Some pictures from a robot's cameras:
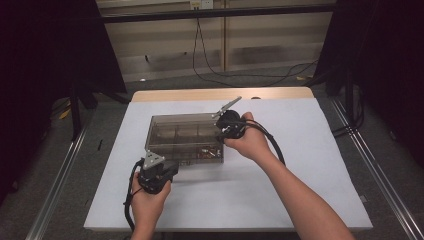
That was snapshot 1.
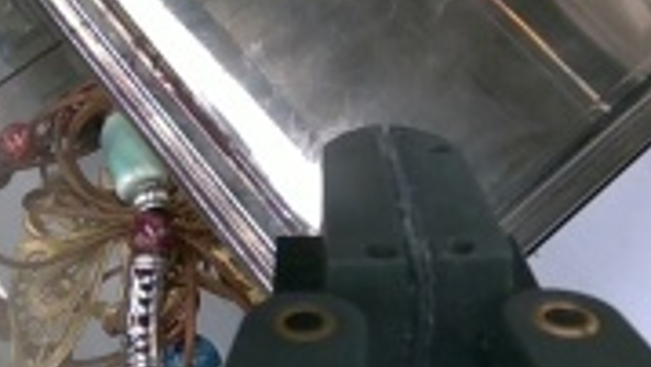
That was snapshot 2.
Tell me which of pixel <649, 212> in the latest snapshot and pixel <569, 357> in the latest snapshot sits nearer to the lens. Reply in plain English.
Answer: From the camera's viewpoint, the closer of pixel <649, 212> in the latest snapshot and pixel <569, 357> in the latest snapshot is pixel <569, 357> in the latest snapshot.
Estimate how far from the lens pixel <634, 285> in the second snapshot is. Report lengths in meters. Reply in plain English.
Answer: The depth of pixel <634, 285> in the second snapshot is 0.216 m.
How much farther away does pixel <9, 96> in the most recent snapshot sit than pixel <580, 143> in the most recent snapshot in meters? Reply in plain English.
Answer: The distance from the camera to pixel <9, 96> in the most recent snapshot exceeds that to pixel <580, 143> in the most recent snapshot by 0.107 m.
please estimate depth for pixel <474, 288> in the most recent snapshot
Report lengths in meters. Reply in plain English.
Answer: Along the camera's viewing axis, pixel <474, 288> in the most recent snapshot is 0.079 m out.
